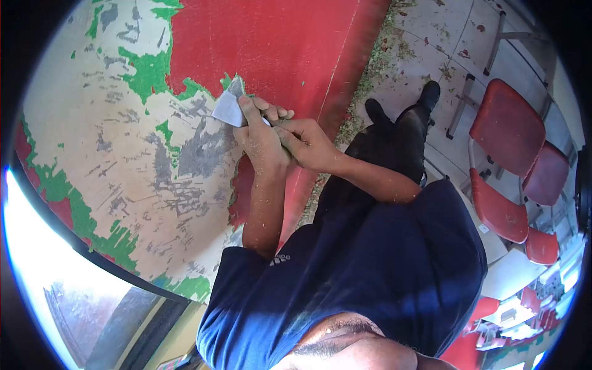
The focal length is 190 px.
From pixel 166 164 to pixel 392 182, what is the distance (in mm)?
359

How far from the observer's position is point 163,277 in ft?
0.877

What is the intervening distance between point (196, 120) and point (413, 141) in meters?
0.672

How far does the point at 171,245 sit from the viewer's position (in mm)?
258

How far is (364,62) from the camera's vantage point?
3.150 ft

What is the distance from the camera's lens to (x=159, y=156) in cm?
17.2

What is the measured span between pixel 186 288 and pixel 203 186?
1.001ft

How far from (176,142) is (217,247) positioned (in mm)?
356

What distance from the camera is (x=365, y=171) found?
31.1 cm

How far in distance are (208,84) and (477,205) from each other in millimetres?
806

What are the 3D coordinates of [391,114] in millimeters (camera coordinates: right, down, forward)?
(603, -521, 1086)

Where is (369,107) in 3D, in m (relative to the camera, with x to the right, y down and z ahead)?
(0.458, -0.577, 1.123)

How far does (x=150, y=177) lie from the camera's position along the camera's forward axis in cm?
17.0

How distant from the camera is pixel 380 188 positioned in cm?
32.6

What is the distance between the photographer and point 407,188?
326mm

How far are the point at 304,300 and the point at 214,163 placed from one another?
0.247 m

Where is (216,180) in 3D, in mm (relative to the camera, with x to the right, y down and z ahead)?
(-152, -22, 316)

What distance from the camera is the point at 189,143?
21.1 cm
